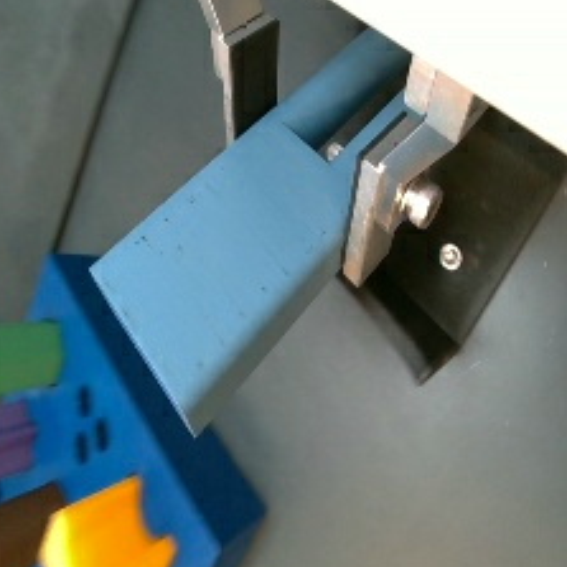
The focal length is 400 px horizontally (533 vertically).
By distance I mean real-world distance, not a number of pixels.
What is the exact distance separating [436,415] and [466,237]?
71 millimetres

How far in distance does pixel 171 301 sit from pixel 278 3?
20.4 centimetres

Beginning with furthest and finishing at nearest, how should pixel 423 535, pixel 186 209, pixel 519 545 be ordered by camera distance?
pixel 423 535 > pixel 519 545 > pixel 186 209

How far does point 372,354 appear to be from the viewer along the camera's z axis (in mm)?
228

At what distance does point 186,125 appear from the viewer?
1.008 ft

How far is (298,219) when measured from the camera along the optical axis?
13.8 centimetres

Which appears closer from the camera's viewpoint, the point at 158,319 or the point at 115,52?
the point at 158,319

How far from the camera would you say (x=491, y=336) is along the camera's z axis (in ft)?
0.645

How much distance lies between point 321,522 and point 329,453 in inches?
1.28

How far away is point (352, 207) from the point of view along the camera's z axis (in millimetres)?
129

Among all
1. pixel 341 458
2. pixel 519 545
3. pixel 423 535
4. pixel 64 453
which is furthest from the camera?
pixel 64 453

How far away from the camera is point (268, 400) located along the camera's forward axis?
26.5cm

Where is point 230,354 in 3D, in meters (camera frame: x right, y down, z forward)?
(-0.016, 0.016, 0.119)

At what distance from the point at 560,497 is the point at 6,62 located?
447mm

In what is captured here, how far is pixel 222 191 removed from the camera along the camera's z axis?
0.464 feet

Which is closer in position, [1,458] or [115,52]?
[1,458]

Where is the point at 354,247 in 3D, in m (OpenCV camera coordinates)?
(0.024, -0.009, 0.134)

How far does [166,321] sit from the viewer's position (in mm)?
121

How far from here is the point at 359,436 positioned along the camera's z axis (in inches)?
9.13

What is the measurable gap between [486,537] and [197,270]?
0.175m

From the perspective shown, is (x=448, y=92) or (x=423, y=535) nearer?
(x=448, y=92)

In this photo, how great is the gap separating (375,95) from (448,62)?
114 mm

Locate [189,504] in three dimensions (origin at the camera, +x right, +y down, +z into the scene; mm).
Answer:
(-56, 98, 234)
